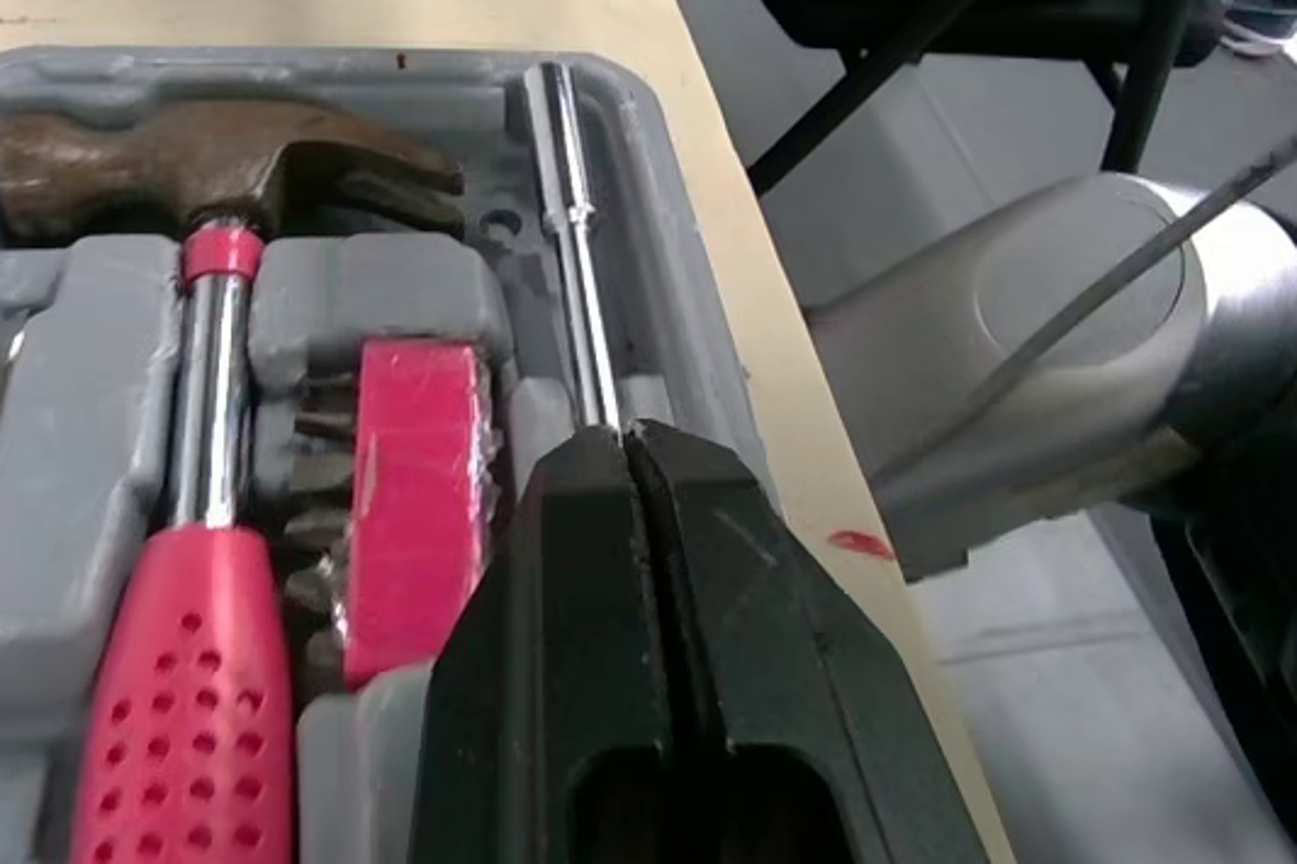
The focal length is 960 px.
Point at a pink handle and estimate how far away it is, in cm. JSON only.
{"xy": [183, 816], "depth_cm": 9.5}
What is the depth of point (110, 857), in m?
0.095
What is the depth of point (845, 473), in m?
0.150
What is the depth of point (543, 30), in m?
0.208
